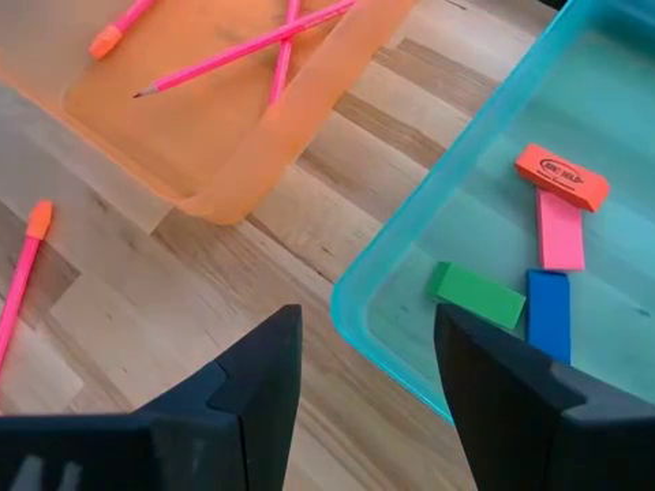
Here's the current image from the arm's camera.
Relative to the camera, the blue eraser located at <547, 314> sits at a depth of 22.9 centimetres.
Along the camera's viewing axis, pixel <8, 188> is 29.6 centimetres out.
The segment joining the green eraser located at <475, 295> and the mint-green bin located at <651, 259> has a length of 10.0 centimetres.
